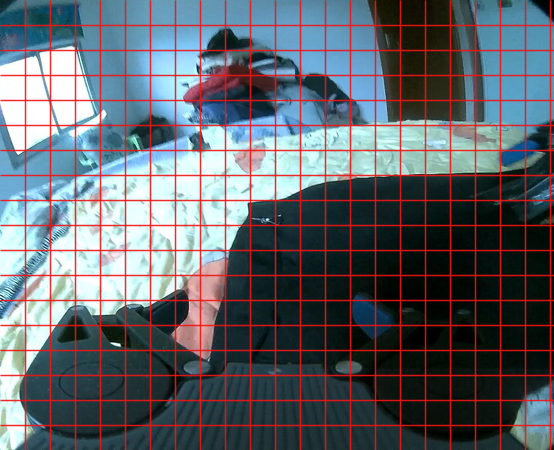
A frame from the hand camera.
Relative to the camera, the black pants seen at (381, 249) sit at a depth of 23.7 cm.
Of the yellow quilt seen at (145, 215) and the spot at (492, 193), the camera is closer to the spot at (492, 193).
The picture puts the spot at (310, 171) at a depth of 46.1 cm.
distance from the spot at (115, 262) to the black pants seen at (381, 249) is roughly 38.9 cm
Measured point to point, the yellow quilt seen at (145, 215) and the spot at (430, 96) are 253.7 cm apart.
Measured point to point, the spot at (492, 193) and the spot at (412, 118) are 231.3 cm apart.
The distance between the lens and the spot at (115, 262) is 36.4 cm.
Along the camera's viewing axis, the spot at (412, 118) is 201.8 cm out.
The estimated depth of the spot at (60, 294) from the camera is 32.2 cm.
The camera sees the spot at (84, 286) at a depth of 33.0 cm.
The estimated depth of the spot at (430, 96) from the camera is 184.4 cm.
